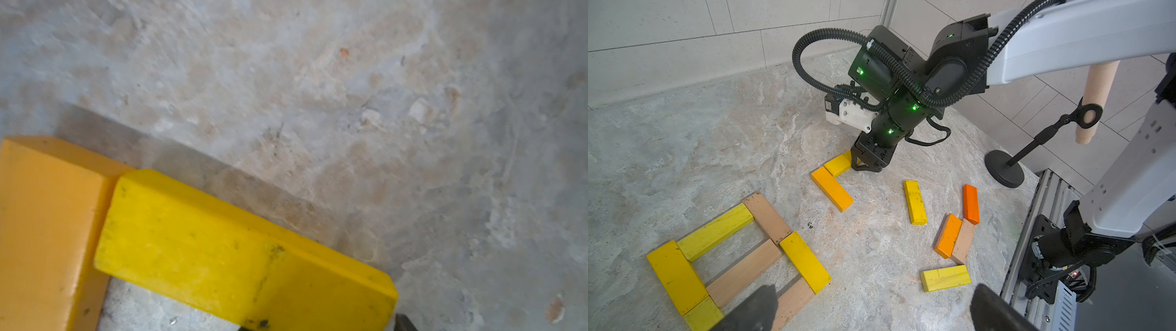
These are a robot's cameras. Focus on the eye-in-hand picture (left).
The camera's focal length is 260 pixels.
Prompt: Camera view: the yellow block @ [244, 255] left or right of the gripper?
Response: Confirmed: left.

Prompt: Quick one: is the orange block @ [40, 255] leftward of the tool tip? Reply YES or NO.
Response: YES

